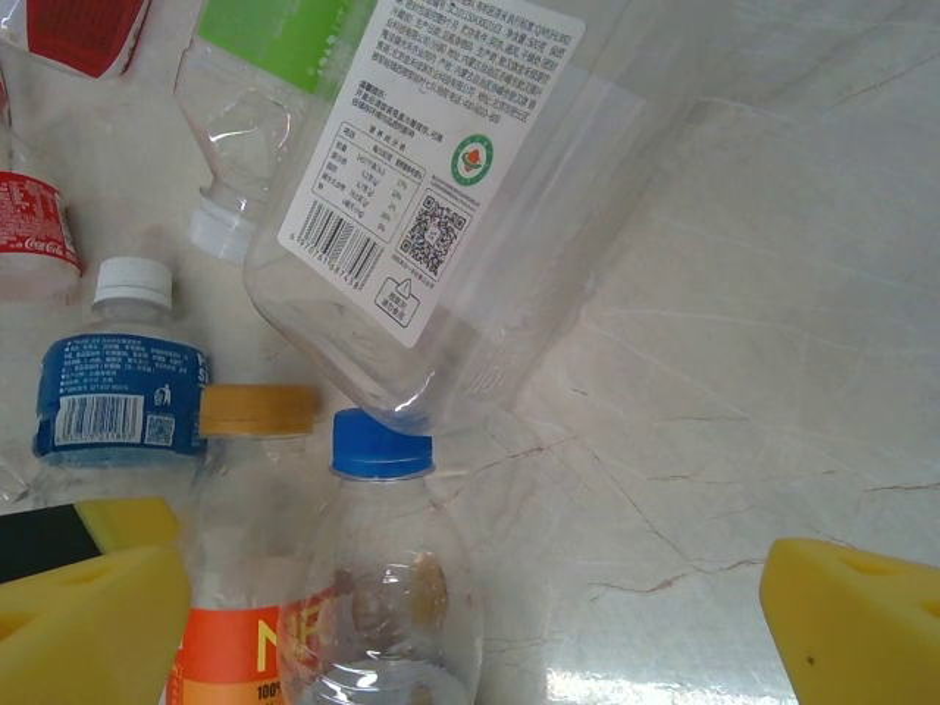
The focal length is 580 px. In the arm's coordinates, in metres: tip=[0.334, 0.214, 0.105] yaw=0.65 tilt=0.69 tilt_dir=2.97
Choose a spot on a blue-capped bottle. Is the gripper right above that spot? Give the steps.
Blue-capped bottle: pixel (379, 624)
Where the gripper would land: (622, 476)
Gap right in the image: about -0.068 m
Gap up in the image: about -0.046 m
Image right, in the arm's axes = (cos(yaw), sin(yaw)) = (cos(0.65), sin(0.65)) = (0.796, 0.605)
Image up, in the arm's axes = (-sin(yaw), cos(yaw)) = (-0.605, 0.796)
Move = gap right * image right + gap up * image up = -0.068 * (0.796, 0.605) + (-0.046) * (-0.605, 0.796) = (-0.026, -0.078) m
New position = tip + move = (0.334, 0.214) + (-0.026, -0.078) = (0.308, 0.136) m
Distance to move = sqrt((-0.026)^2 + (-0.078)^2) = 0.082 m
Lined up (within 0.02 m)? 0.082 >= 0.02, so no
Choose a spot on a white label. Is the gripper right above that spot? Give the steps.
White label: pixel (451, 80)
Where the gripper would land: (622, 476)
Gap right in the image: about -0.025 m
Gap up in the image: about 0.104 m
Image right, in the arm's axes = (cos(yaw), sin(yaw)) = (cos(0.65), sin(0.65)) = (0.796, 0.605)
Image up, in the arm's axes = (-sin(yaw), cos(yaw)) = (-0.605, 0.796)
Move = gap right * image right + gap up * image up = -0.025 * (0.796, 0.605) + 0.104 * (-0.605, 0.796) = (-0.083, 0.068) m
New position = tip + move = (0.334, 0.214) + (-0.083, 0.068) = (0.251, 0.282) m
Distance to move = sqrt((-0.083)^2 + 0.068^2) = 0.107 m
Lined up (within 0.02 m)? 0.107 >= 0.02, so no
